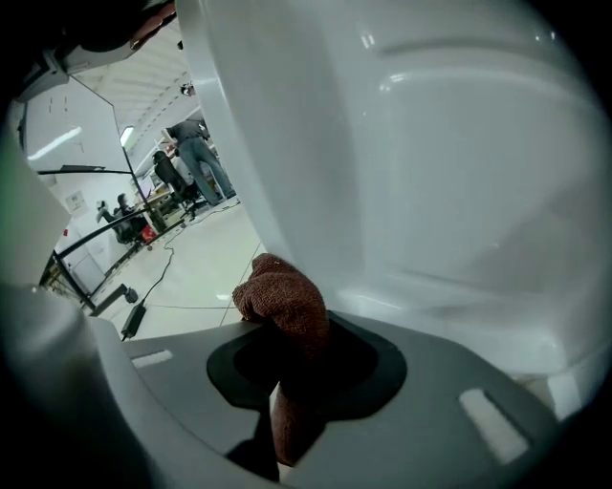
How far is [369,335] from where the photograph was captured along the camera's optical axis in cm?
6.4

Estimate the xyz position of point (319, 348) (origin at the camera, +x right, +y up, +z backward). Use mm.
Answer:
(8, -67, -77)

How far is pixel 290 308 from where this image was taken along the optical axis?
0.259ft

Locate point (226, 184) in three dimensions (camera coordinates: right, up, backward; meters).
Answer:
(-1.221, 0.827, -1.919)

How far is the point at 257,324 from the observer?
0.077 meters

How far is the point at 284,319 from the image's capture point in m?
0.079

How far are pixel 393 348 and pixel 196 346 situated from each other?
0.298 ft

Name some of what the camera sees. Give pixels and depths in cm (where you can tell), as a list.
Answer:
- white panel [412,144]
- cloth [283,301]: 8.0 cm

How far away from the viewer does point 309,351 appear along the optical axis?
0.075 meters

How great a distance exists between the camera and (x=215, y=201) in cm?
195.5

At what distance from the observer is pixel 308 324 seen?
79mm

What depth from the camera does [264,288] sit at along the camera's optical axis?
0.282 feet
